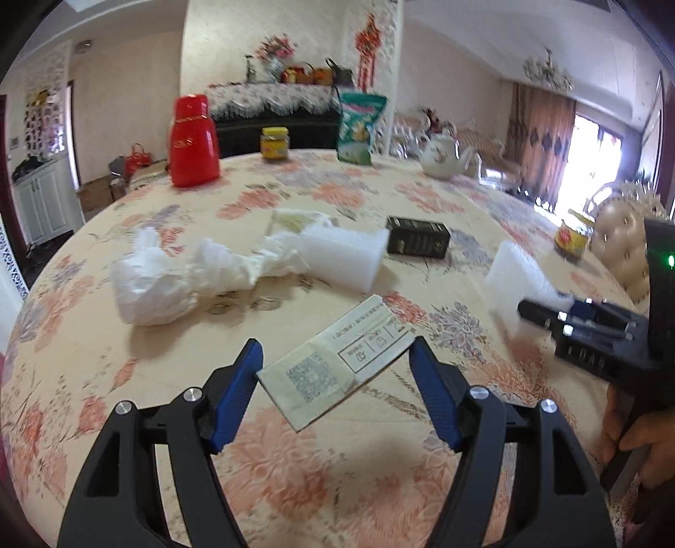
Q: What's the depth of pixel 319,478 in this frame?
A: Close to 4.8 inches.
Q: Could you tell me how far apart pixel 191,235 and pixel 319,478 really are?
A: I'd say 14.0 inches.
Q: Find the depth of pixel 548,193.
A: Close to 136.7 inches.
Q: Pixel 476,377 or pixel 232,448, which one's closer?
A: Closer: pixel 232,448
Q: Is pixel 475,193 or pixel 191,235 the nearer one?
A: That's pixel 191,235.
